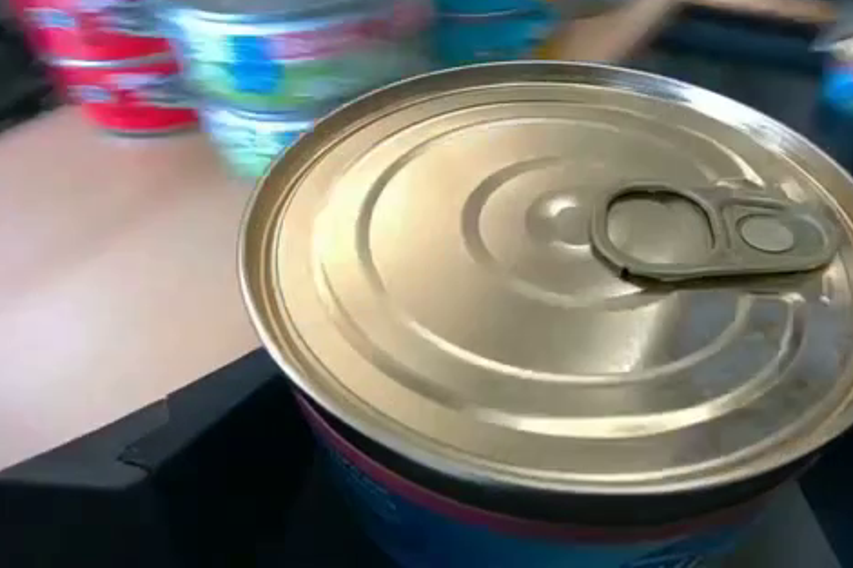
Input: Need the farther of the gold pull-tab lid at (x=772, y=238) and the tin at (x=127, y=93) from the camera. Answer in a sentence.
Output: The tin is the more distant one.
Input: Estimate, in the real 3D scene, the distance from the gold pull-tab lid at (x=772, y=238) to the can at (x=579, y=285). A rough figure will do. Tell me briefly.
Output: About 1 in.
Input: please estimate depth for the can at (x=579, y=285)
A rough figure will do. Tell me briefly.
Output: About 3 in from the camera.
